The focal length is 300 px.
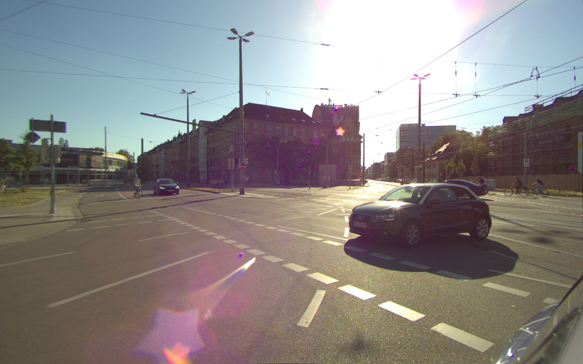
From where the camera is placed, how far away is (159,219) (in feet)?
37.0

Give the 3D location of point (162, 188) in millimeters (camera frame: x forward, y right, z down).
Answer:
(26890, -11182, 822)

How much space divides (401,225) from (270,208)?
8.66m

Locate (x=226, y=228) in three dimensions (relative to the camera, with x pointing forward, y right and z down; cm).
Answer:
(895, -183, 143)

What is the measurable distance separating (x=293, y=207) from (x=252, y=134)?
58875 mm

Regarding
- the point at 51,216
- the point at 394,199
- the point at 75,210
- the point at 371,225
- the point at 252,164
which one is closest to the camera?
the point at 371,225

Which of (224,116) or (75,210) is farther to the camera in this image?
(224,116)

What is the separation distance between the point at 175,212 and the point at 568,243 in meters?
13.5

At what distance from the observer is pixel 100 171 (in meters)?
68.9

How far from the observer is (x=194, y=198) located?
2145 cm

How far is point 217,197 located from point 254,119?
52.4m

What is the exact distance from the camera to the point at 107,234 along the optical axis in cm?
833

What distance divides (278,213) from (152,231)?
17.5 feet

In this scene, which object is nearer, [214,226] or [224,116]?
[214,226]

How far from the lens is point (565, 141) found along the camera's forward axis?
44.8 meters

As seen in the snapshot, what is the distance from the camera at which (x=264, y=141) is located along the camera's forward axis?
63.0 m

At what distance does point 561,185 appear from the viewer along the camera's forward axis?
36982 millimetres

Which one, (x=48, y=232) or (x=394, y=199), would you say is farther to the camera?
(x=48, y=232)

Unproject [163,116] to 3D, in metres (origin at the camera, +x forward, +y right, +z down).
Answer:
(23.02, -9.50, -4.54)

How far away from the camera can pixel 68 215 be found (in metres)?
13.2

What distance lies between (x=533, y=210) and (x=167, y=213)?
16376 mm

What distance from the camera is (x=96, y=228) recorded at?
953 centimetres

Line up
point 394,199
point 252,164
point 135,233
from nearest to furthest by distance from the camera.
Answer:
point 394,199 → point 135,233 → point 252,164
